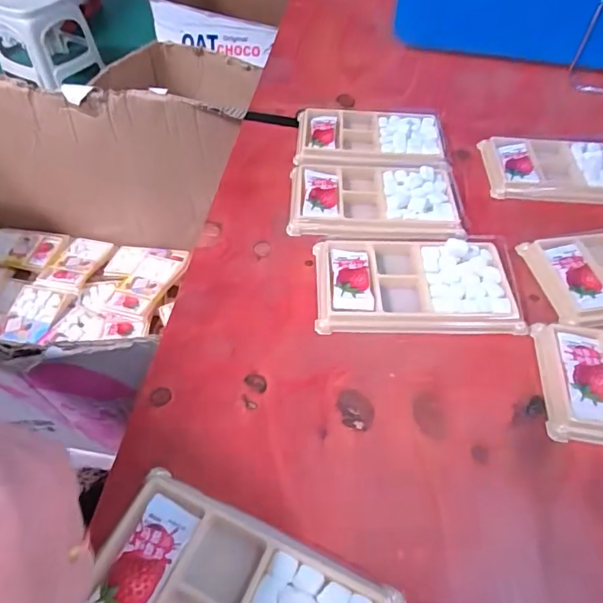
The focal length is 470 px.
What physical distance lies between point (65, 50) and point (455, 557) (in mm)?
2417

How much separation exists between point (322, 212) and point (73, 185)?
576mm

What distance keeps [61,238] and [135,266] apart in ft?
0.48

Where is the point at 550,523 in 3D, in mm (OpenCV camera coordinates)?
(126, 113, 236)

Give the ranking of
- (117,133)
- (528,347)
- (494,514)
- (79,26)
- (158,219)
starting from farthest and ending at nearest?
1. (79,26)
2. (158,219)
3. (117,133)
4. (528,347)
5. (494,514)

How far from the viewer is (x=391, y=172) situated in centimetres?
40.0

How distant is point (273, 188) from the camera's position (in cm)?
39.8

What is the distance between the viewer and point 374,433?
10.46 inches

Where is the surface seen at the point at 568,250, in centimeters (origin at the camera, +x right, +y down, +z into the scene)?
(20.0, -3.8, 34.8)

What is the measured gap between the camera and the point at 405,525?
235 millimetres

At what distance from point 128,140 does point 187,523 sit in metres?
0.62

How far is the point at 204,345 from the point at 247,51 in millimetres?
1388

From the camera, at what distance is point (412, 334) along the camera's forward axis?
30.5 centimetres

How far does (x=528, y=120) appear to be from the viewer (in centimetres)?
50.2

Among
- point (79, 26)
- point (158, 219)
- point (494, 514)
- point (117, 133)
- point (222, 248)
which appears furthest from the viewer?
point (79, 26)

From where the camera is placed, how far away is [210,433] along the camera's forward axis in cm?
26.5

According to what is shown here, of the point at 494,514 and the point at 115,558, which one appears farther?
the point at 494,514

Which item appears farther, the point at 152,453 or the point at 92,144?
the point at 92,144

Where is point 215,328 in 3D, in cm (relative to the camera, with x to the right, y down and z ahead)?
(-5.7, 1.8, 30.8)

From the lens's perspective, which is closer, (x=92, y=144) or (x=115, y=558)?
(x=115, y=558)

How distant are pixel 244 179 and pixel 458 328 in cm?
22.0

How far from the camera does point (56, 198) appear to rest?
79.1 cm

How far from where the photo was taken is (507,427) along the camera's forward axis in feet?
0.88
